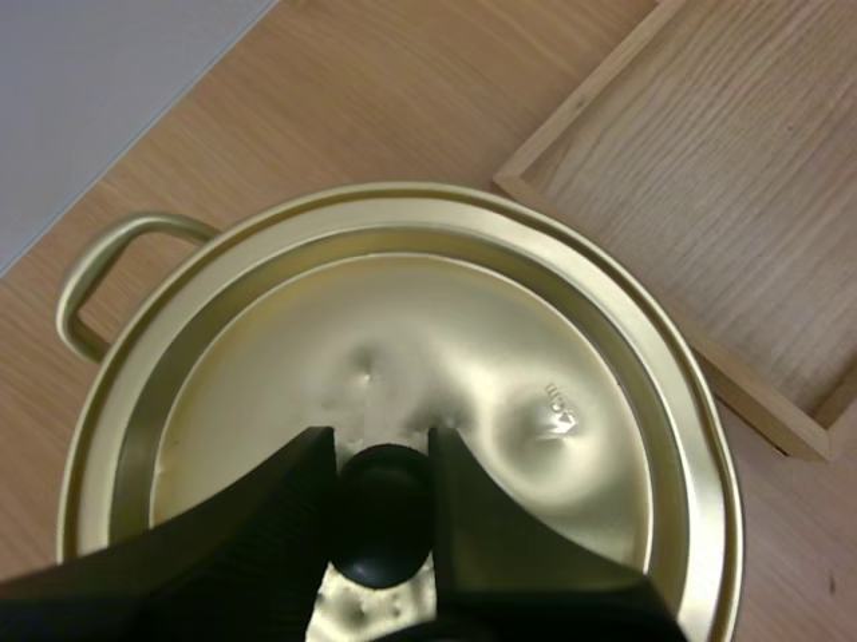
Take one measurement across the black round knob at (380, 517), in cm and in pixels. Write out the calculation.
Physical span ≈ 3.1 cm
Endpoints: (380, 446), (380, 587)
Apparent span = 587 - 446 = 141 px
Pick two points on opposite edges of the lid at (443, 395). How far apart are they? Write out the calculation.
Physical span ≈ 15.8 cm
Endpoints: (109, 352), (720, 432)
Apparent span = √((720 - 109)² + (432 - 352)²) = 616 px
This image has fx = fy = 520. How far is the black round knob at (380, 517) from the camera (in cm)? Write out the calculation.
Depth = focal length · physical span / apparent span = 520 · 3.1 / 141 = 11.4 cm
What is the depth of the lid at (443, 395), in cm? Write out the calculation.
Depth = focal length · physical span / apparent span = 520 · 15.8 / 616 = 13.3 cm
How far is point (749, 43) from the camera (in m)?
0.222
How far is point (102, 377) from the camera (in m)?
0.134
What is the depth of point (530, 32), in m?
0.240
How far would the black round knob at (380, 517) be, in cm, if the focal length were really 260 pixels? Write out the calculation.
Depth = focal length · physical span / apparent span = 260 · 3.1 / 141 = 5.7 cm
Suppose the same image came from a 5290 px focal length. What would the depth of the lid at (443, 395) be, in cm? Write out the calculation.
Depth = focal length · physical span / apparent span = 5290 · 15.8 / 616 = 135.7 cm
